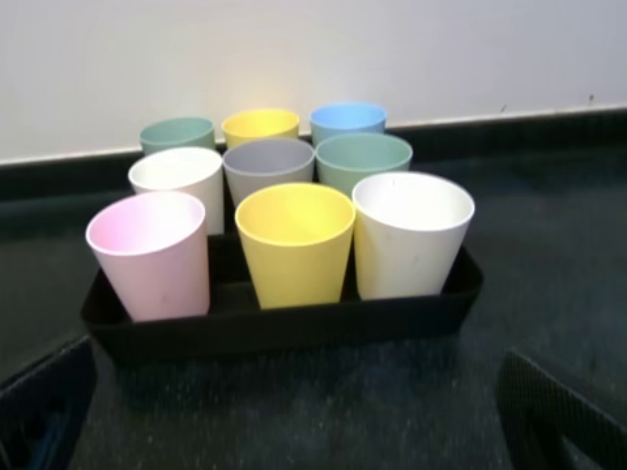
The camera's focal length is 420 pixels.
Please state how far the white cup located at (414, 206) has to travel left/right, up/down and forward/back, in directions relative to the camera, to get to the pink cup located at (146, 233). Answer: 21.1 centimetres to the left, 2.1 centimetres down, 1.2 centimetres back
For grasp planning: is the width of the yellow cup located at (295, 216) less than 10 centimetres? Reply YES or NO. Answer: YES
The white cup located at (414, 206) won't move. To reach it, does the low black tray located at (239, 328) go up or down in the image? Answer: up
Going by the photo, to move the low black tray located at (239, 328) to where the white cup located at (414, 206) is, would you go right or left? Answer: right
